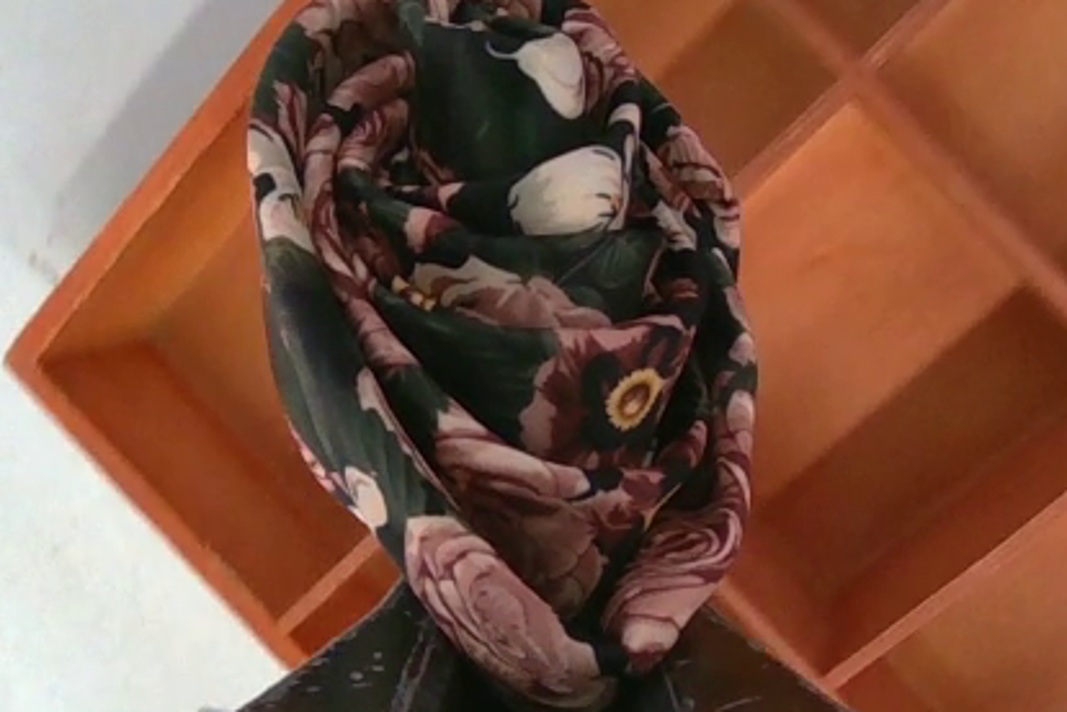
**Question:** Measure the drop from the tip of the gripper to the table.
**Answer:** The drop is 12.6 cm.

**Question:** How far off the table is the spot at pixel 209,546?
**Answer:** It's 5.1 cm up.

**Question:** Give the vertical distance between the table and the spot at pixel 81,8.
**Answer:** Its height is 0.0 cm.

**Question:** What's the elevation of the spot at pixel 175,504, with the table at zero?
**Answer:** It's 4.8 cm up.

